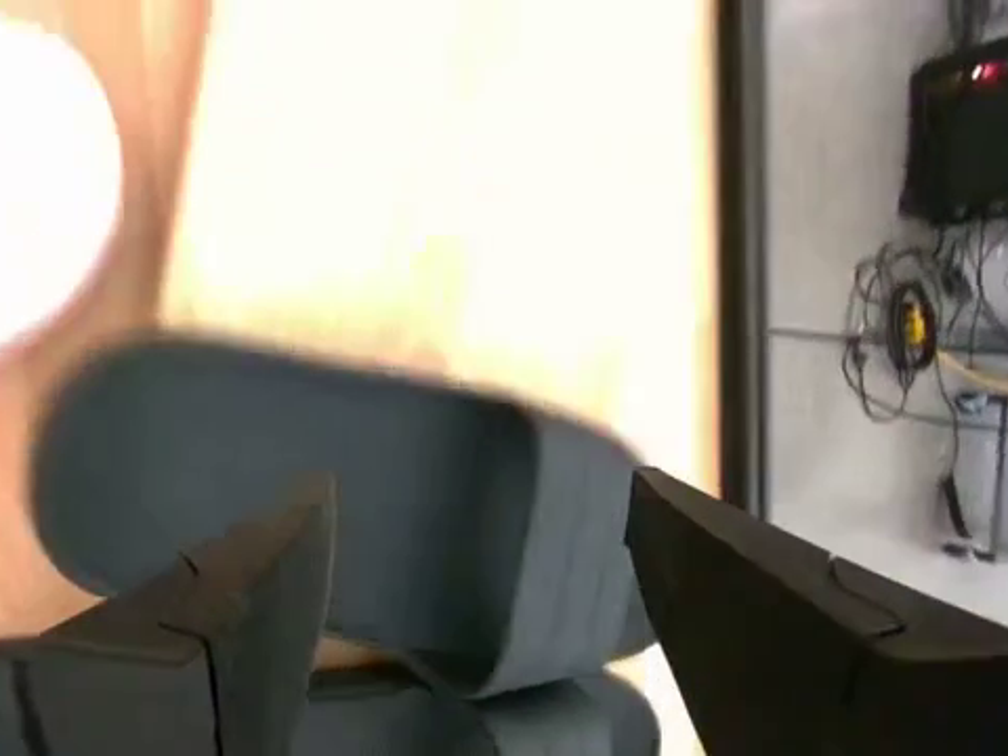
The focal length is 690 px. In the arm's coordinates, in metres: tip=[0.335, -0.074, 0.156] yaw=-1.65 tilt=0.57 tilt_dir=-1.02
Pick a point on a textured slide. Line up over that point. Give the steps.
Textured slide: at (486, 589)
Where the gripper would land: (281, 433)
Error right in the image ≈ 0.064 m
Error up in the image ≈ -0.051 m
Image right, in the arm's axes = (cos(yaw), sin(yaw)) = (cos(-1.65), sin(-1.65)) = (-0.079, -0.997)
Image up, in the arm's axes = (-sin(yaw), cos(yaw)) = (0.997, -0.079)
Move = error right * image right + error up * image up = 0.064 * (-0.079, -0.997) + (-0.051) * (0.997, -0.079) = (-0.056, -0.060) m
New position = tip + move = (0.335, -0.074) + (-0.056, -0.060) = (0.279, -0.134) m
Distance to move = sqrt((-0.056)^2 + (-0.060)^2) = 0.082 m
Already lined up (within 0.02 m)? 0.082 >= 0.02, so no
